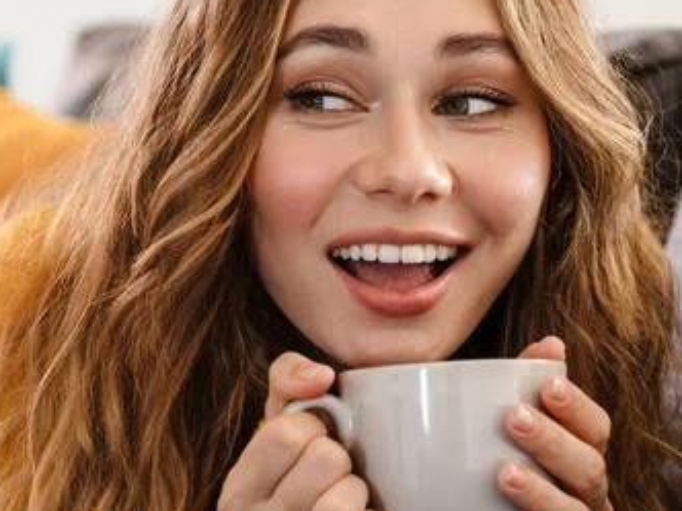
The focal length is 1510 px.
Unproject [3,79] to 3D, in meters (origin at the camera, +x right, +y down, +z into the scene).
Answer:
(-0.55, -0.29, 2.44)

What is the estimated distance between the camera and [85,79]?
7.45 ft

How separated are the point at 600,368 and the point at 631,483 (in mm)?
75

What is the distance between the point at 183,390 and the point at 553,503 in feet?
0.90

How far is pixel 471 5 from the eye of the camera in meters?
0.86

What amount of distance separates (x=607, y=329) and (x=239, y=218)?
0.81 ft

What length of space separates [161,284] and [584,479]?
283mm

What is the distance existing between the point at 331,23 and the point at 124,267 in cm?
20

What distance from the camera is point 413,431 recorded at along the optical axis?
0.69 meters

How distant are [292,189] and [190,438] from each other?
16 centimetres

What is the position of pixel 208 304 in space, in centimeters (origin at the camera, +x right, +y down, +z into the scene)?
(-8, 3, 89)

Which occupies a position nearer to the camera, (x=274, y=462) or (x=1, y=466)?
(x=274, y=462)

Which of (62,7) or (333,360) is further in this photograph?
(62,7)

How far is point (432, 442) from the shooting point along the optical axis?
0.69 meters

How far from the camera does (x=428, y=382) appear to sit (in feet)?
2.24

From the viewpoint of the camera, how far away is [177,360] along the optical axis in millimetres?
881

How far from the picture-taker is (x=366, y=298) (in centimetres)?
82

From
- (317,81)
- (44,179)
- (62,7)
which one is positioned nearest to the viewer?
(317,81)

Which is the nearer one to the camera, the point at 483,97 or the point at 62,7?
the point at 483,97

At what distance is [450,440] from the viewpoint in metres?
0.68

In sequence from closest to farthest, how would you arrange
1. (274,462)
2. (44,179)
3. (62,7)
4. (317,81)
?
(274,462) < (317,81) < (44,179) < (62,7)

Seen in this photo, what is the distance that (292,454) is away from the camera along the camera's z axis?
2.32 feet

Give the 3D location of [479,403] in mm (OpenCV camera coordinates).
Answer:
(62, 66, 685)
